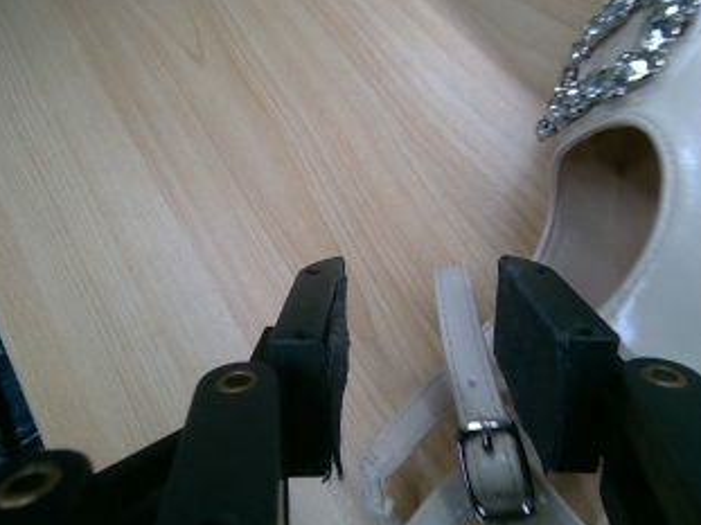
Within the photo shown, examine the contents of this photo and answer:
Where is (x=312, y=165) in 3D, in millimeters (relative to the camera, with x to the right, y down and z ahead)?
(-15, -38, 193)

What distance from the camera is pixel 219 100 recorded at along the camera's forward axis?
20.9 centimetres

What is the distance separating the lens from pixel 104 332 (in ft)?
0.631

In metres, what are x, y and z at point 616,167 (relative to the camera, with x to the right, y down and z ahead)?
(0.090, -0.032, 0.160)

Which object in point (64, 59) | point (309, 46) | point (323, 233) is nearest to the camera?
point (323, 233)

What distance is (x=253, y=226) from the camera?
192 millimetres

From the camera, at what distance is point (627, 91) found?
11.9 centimetres

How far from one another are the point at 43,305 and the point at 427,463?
0.159 meters

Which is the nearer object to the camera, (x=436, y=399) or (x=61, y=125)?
(x=436, y=399)

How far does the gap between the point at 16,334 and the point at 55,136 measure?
0.086 m

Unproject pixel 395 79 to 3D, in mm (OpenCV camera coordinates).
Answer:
(18, -73, 196)

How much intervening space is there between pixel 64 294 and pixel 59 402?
0.041 m

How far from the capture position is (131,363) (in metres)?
0.187

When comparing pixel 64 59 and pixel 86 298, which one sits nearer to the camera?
pixel 86 298

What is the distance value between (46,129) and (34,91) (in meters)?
0.022

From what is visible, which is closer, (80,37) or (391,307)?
(391,307)

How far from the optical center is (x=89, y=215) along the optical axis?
20.7 cm

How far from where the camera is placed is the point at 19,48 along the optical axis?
0.779 ft

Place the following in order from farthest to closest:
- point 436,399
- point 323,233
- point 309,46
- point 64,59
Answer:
point 64,59, point 309,46, point 323,233, point 436,399

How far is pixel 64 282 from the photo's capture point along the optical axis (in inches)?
7.92

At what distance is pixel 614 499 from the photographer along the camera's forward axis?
67 mm

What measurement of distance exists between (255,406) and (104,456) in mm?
147
